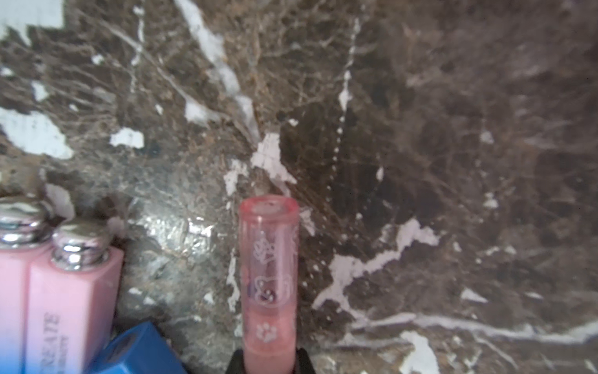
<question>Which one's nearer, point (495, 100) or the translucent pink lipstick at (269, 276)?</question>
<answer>The translucent pink lipstick at (269, 276).</answer>
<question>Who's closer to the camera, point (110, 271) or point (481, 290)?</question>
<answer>Point (110, 271).</answer>
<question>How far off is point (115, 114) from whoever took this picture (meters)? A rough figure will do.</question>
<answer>~0.08m.</answer>
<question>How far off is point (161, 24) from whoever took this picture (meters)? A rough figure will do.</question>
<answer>~0.08m.</answer>
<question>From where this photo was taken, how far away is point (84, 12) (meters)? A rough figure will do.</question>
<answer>~0.07m.</answer>
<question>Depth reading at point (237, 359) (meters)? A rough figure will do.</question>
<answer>~0.08m.</answer>
